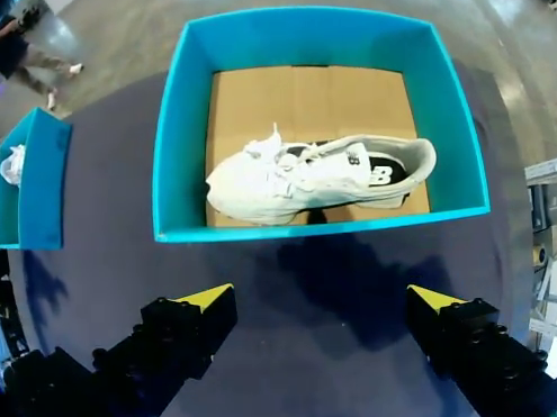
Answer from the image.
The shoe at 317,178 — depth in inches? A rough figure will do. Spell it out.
ten inches

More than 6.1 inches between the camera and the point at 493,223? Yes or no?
yes

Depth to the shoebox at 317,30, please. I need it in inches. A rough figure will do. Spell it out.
eleven inches

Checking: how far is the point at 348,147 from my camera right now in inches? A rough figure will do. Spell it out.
ten inches

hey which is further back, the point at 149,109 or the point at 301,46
the point at 149,109

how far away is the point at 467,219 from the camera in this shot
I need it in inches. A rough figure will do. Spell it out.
thirteen inches

